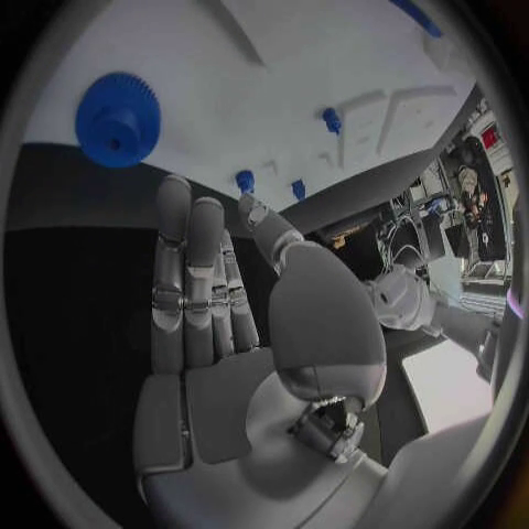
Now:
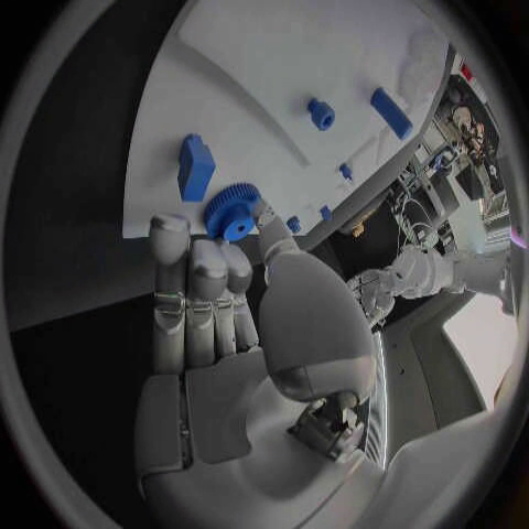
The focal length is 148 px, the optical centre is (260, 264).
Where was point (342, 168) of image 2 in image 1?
[329, 115]
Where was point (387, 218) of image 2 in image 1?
[370, 243]
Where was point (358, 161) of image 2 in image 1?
[353, 125]
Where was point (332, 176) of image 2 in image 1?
[311, 127]
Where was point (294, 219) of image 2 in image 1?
[248, 174]
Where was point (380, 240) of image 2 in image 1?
[358, 260]
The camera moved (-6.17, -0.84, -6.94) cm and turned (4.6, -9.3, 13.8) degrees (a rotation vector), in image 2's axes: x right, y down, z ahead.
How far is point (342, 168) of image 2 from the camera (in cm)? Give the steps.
Match in image 1: (329, 115)
Lens distortion: too large to triangulate
Depth by eye: about 17.2 cm
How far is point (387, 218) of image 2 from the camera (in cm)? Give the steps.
Match in image 1: (370, 243)
Lens distortion: too large to triangulate
Depth by eye: about 202.0 cm
